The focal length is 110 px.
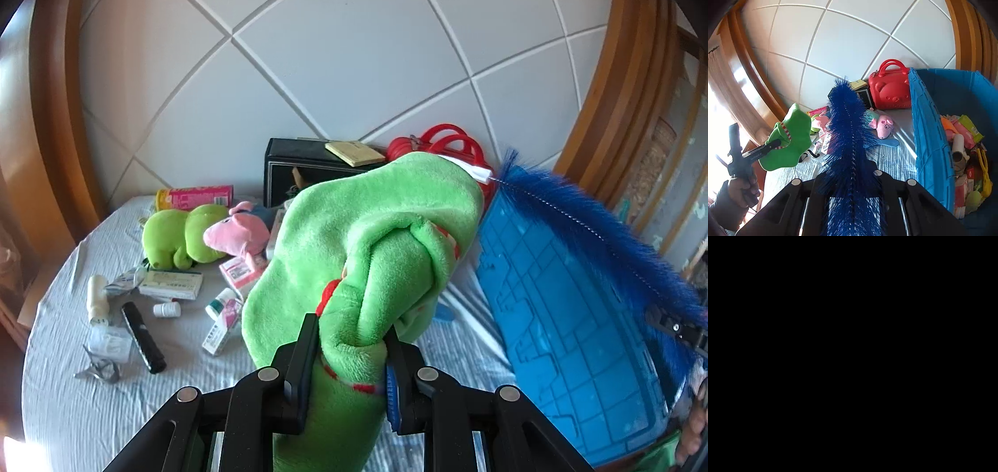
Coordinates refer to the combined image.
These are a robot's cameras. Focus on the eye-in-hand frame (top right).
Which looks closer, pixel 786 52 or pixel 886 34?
pixel 886 34

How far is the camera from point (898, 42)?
0.493 m

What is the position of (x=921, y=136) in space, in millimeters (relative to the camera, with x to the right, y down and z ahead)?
(184, 36, 256)

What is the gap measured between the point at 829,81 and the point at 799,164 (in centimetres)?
61.7

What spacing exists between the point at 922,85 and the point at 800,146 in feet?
1.294

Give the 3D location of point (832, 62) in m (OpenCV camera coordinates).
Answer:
(-0.135, -0.405, 0.664)

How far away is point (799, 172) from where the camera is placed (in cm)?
57.3

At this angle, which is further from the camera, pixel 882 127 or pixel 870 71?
pixel 870 71

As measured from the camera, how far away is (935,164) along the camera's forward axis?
144 millimetres

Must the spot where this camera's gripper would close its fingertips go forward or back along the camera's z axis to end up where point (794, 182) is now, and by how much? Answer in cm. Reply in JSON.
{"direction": "back", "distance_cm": 6.5}

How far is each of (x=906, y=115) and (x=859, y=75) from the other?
0.399 metres

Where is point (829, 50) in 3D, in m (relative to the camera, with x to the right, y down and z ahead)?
(-0.149, -0.467, 0.602)

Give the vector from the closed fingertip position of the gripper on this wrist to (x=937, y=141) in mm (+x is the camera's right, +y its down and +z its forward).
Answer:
(154, -3, 29)

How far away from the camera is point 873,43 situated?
20.85 inches

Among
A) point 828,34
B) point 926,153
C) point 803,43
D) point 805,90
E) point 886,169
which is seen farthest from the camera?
point 805,90

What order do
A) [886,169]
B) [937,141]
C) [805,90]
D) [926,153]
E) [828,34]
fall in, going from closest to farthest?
[937,141], [926,153], [886,169], [828,34], [805,90]

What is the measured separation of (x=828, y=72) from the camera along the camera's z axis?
2.362ft

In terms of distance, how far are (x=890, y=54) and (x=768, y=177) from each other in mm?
1230

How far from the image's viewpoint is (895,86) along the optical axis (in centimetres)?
53.7

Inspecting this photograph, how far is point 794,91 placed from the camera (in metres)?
0.889

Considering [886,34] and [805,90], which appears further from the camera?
[805,90]

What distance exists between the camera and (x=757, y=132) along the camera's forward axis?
1.257 metres

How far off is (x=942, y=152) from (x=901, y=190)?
136 mm

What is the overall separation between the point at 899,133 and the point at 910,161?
0.165 m

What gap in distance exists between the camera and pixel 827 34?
52.0cm

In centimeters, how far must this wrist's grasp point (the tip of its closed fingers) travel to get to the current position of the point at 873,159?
39.7

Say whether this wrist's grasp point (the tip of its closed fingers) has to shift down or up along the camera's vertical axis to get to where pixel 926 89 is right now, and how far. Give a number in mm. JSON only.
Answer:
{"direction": "up", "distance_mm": 128}
